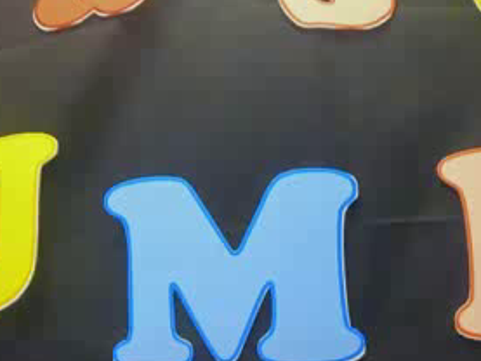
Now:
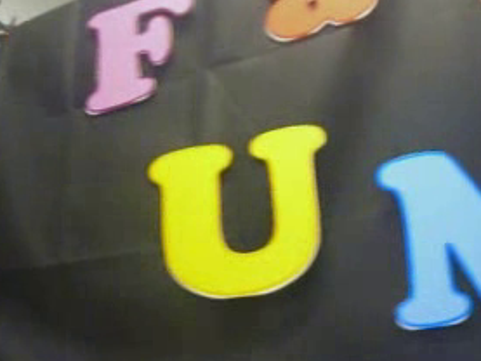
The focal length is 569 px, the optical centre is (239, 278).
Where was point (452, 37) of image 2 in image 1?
[232, 40]
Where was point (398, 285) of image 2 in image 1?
[118, 322]
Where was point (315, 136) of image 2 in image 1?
[48, 146]
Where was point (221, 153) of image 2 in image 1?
out of view
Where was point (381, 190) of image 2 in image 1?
[108, 214]
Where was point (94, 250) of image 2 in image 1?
out of view
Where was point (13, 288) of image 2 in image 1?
out of view
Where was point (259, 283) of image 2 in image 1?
out of view
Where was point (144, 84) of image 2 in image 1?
out of view
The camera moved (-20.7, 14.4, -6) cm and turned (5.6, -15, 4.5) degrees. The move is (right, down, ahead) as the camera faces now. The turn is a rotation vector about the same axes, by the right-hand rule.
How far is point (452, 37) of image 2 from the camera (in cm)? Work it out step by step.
Match in image 1: (232, 40)
Lens distortion: too large to triangulate
Depth ≈ 87.1 cm
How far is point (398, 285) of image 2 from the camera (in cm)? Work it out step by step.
Match in image 1: (118, 322)
Lens distortion: too large to triangulate
Depth ≈ 85.0 cm
